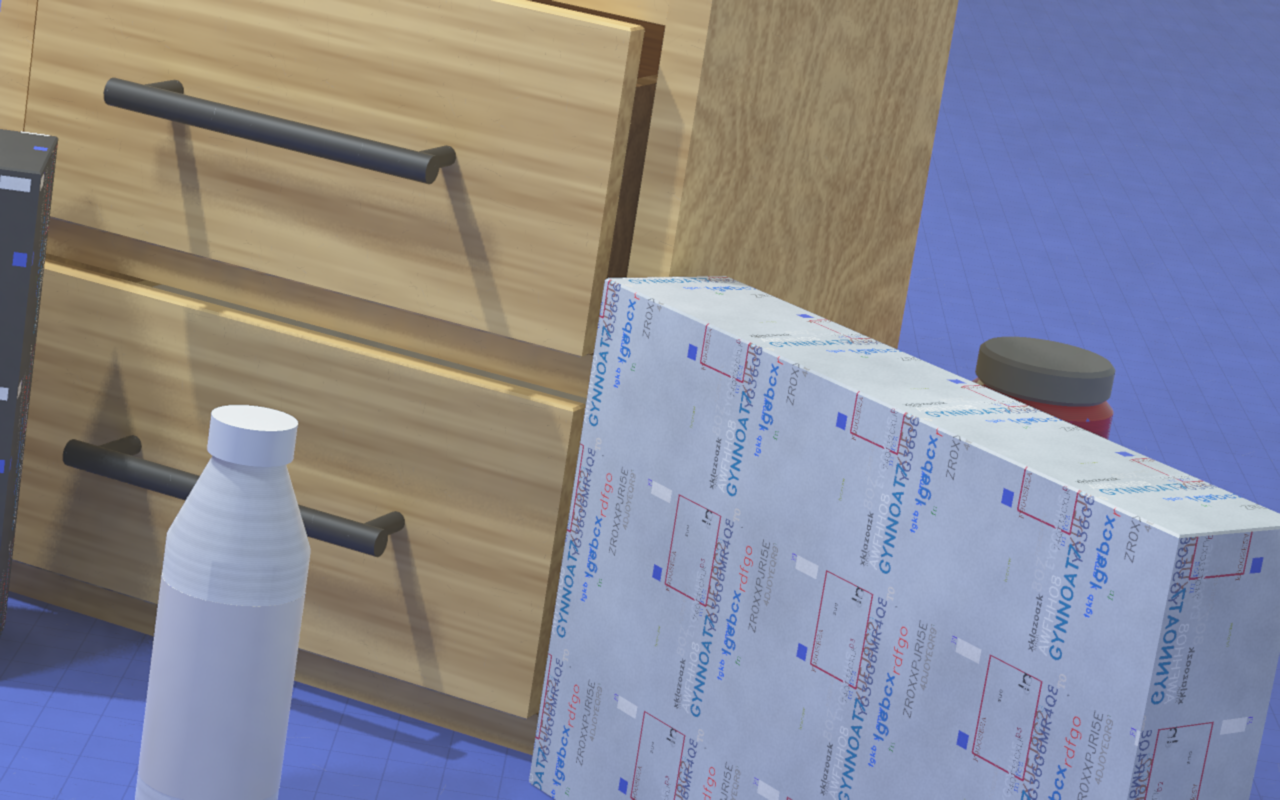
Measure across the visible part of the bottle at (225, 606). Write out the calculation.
True span ≈ 5.0 cm
Edge pixels: (159, 598), (301, 616)
Span in the image = √((301 - 159)² + (616 - 598)²) = 143 px
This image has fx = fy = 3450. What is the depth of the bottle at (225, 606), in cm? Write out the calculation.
Distance = focal length · true span / span in the image = 3450 · 5.0 / 143 = 120.6 cm
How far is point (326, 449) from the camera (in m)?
1.348
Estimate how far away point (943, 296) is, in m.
2.276
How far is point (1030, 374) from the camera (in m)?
1.440
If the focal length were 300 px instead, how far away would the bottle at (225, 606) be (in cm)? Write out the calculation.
Distance = focal length · true span / span in the image = 300 · 5.0 / 143 = 10.5 cm
